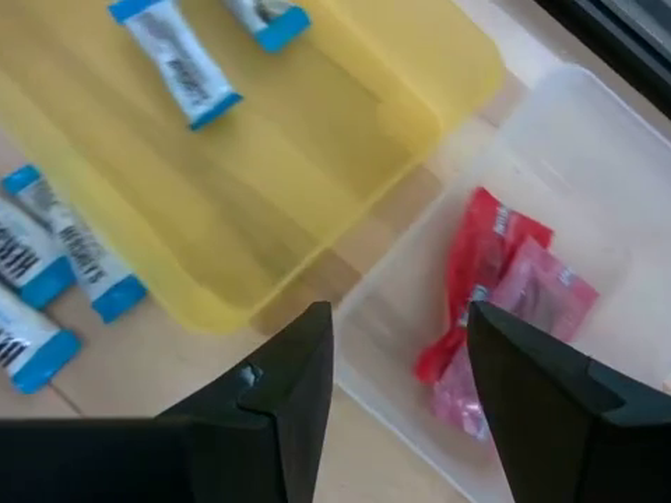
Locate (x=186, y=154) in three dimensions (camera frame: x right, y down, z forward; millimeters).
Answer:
(-82, -54, 258)

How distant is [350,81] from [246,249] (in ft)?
0.381

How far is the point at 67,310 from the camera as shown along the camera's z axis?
0.240 meters

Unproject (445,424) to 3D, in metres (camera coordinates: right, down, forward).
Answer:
(0.058, 0.092, 0.239)

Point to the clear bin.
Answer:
(652,210)

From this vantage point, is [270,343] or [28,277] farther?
[28,277]

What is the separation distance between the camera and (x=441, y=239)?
25.7cm

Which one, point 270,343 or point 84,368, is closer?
point 270,343

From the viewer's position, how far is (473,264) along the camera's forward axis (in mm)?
242

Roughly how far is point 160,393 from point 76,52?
0.636 ft

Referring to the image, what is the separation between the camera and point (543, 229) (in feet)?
0.827

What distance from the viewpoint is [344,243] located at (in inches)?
9.99

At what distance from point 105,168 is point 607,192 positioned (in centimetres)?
28.9

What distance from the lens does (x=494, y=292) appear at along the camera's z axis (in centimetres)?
23.8

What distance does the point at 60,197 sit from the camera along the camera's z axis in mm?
236

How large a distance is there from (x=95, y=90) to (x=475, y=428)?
0.274 m

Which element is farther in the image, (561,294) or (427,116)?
(427,116)

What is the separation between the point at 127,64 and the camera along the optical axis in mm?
265
